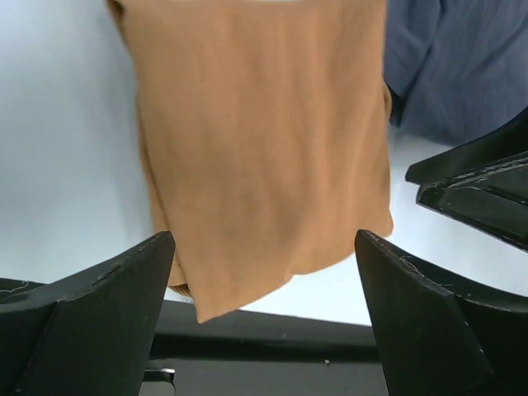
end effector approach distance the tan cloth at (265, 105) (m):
0.079
